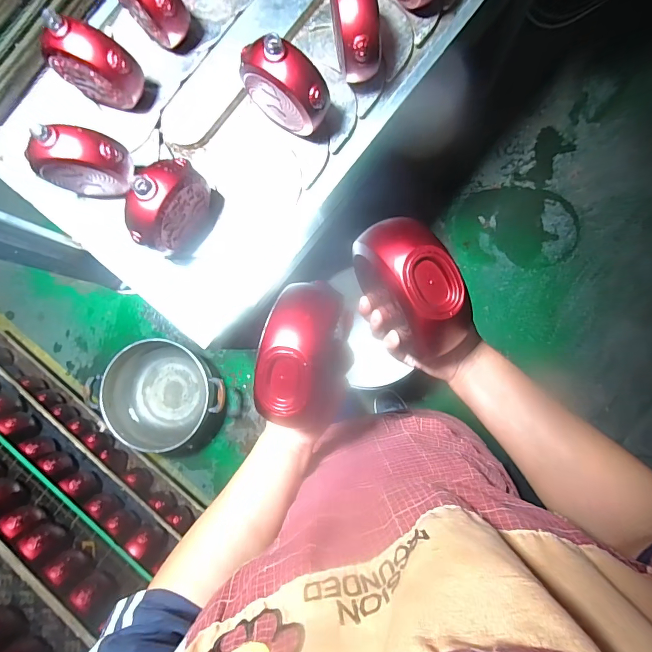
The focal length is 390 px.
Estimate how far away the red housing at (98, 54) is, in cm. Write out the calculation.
Endpoints: (42, 16), (143, 94)
True size ≈ 19.6 cm
Size in pixels = √((143 - 42)² + (94 - 16)²) = 128 px
Distance from the camera = focal length · true size / size in pixels = 390 · 19.6 / 128 = 59.7 cm
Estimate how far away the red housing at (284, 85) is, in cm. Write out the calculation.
Endpoints: (244, 46), (320, 123)
True size ≈ 16.1 cm
Size in pixels = √((320 - 244)² + (123 - 46)²) = 108 px
Distance from the camera = focal length · true size / size in pixels = 390 · 16.1 / 108 = 58.1 cm
